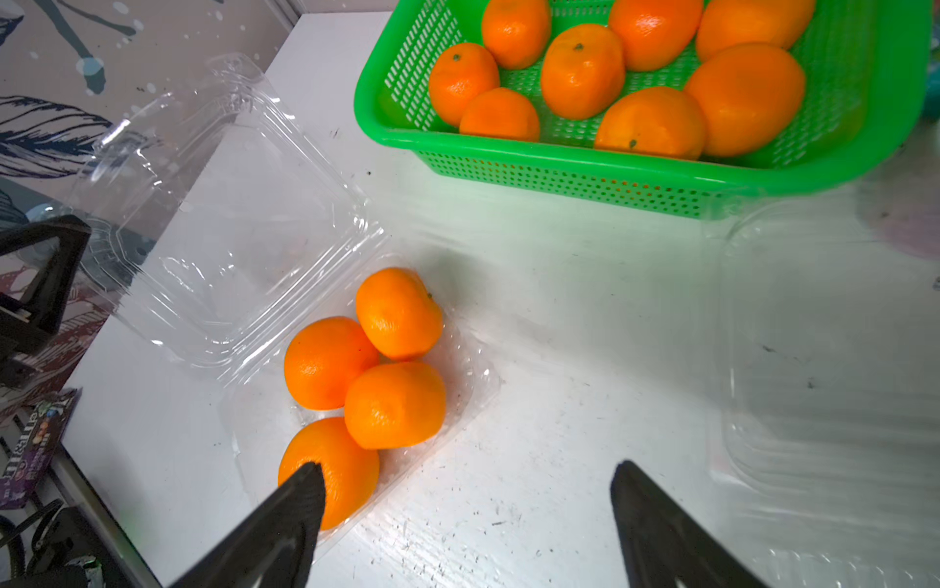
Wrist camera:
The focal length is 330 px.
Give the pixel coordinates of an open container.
(473, 380)
